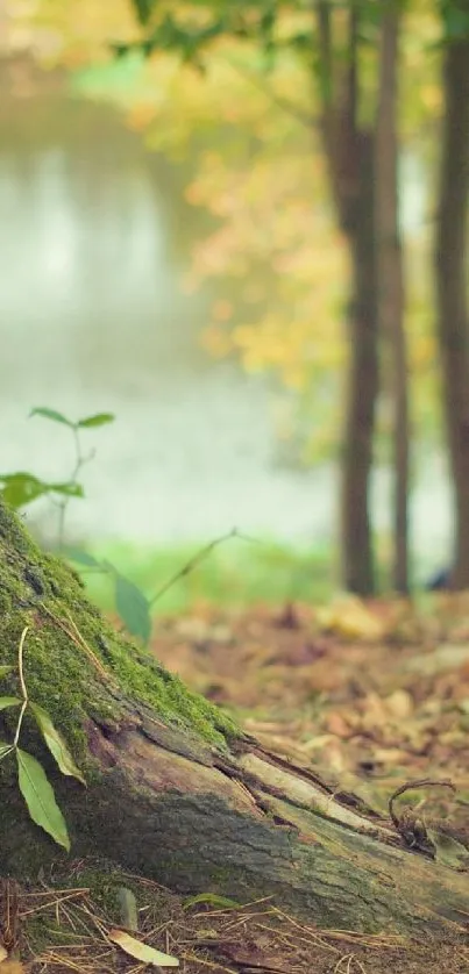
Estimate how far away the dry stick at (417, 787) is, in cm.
208.0
